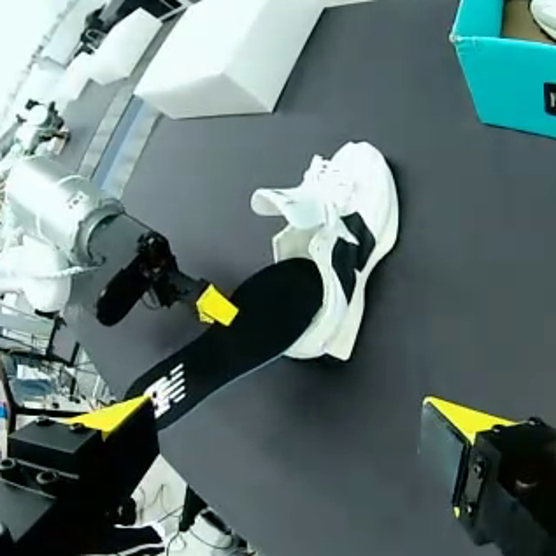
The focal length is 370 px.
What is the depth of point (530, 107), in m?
0.33
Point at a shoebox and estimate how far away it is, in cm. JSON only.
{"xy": [546, 97], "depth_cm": 29.4}
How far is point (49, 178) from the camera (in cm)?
40.1
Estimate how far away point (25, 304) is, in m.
2.11
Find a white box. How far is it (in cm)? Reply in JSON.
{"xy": [230, 53], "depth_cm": 55.2}
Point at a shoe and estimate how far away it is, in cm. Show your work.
Position in the image: (342, 211)
Opposite edges: (314, 156), (355, 339)
Size in the image = √((355 - 314)² + (339 - 156)²) = 188 px
True size ≈ 23.5 cm
Depth = focal length · true size / size in the image = 370 · 23.5 / 188 = 46.2 cm
